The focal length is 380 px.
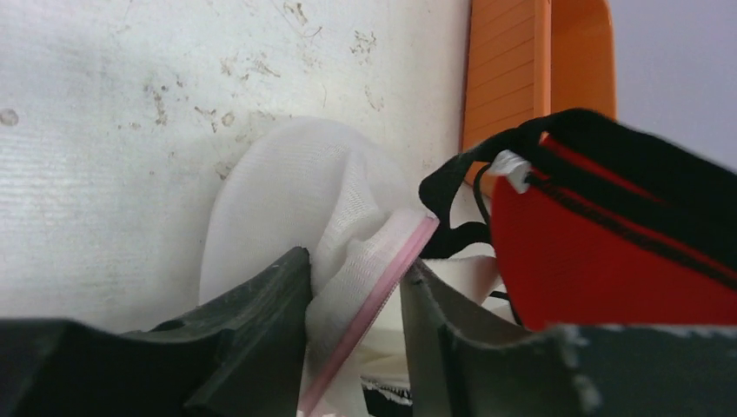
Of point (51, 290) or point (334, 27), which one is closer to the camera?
point (51, 290)

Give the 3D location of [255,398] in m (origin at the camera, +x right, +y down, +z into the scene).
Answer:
(-0.023, 0.037, 0.075)

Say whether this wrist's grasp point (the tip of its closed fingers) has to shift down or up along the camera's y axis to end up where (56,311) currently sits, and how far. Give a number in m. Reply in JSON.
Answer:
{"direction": "down", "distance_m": 0.027}

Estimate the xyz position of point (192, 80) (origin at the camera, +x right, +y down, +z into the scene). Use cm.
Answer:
(-10.0, -7.7, 21.6)

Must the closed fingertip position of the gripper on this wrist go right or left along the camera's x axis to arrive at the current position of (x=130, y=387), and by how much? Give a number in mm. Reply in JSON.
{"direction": "left", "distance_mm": 22}

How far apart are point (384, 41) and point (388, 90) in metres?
0.05

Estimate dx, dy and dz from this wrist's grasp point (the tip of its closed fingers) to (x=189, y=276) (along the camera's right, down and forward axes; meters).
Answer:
(-0.093, 0.018, 0.057)

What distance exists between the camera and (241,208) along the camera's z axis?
0.19 meters

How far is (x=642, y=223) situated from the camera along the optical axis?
0.13 m

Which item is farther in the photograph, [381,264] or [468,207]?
[468,207]

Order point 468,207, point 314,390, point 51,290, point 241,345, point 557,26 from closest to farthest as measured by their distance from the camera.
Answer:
point 241,345 → point 314,390 → point 51,290 → point 468,207 → point 557,26

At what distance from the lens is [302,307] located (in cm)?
12.3

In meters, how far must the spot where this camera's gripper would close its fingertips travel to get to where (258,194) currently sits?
0.07

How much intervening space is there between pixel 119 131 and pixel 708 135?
30.75 inches

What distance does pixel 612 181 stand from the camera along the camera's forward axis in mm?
130

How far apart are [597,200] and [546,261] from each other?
30mm

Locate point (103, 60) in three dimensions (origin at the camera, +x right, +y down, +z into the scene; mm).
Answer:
(-131, -76, 185)

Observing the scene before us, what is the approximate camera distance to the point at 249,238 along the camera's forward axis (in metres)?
0.19

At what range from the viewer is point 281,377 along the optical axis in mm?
95

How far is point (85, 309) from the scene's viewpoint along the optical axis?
17.2 cm

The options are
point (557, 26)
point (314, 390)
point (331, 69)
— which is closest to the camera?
point (314, 390)

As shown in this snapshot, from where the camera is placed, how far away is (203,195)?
0.21 metres

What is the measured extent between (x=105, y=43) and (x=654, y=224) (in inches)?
9.90

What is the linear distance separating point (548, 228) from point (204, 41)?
0.703 feet

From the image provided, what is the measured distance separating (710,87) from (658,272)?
67.9 cm

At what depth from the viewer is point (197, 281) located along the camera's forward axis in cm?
20.9

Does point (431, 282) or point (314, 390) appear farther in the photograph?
point (314, 390)
